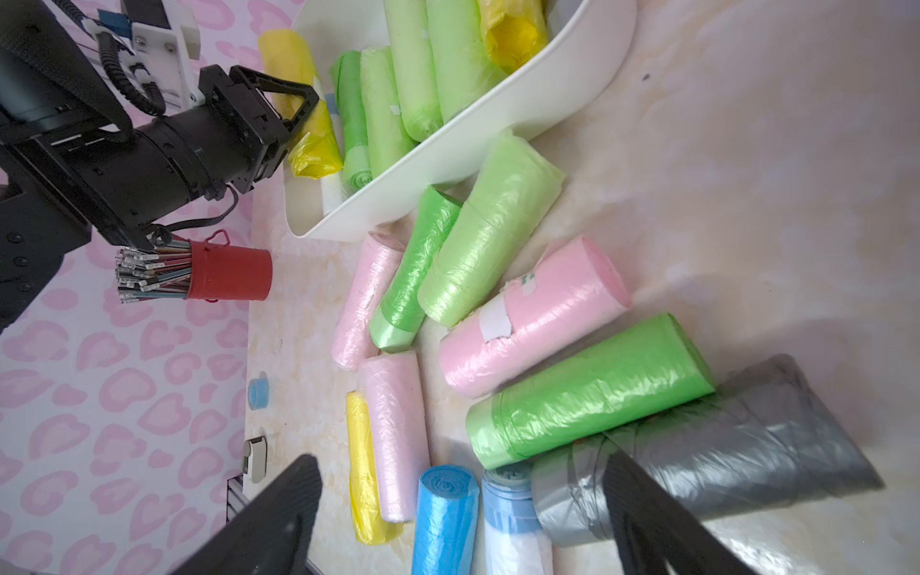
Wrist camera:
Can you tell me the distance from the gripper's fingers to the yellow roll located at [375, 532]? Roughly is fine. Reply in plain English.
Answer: The distance separating the yellow roll located at [375, 532] from the fingertips is 27 centimeters.
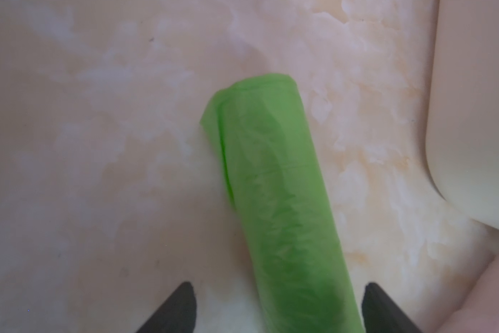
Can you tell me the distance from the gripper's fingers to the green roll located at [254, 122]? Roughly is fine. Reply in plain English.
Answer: The distance separating the green roll located at [254, 122] from the fingertips is 6 centimeters.
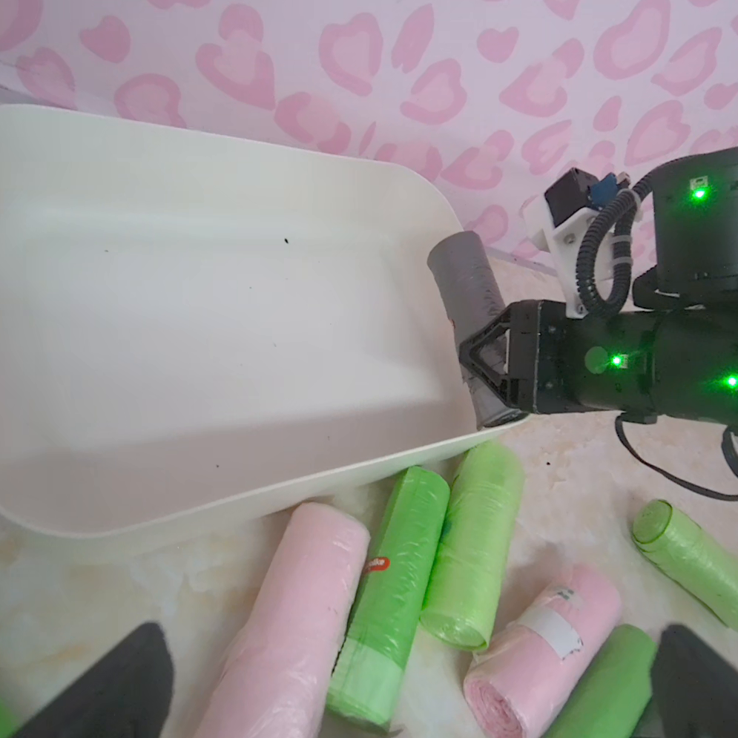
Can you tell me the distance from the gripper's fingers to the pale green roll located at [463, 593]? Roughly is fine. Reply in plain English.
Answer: The distance separating the pale green roll located at [463, 593] from the fingertips is 24 centimeters.
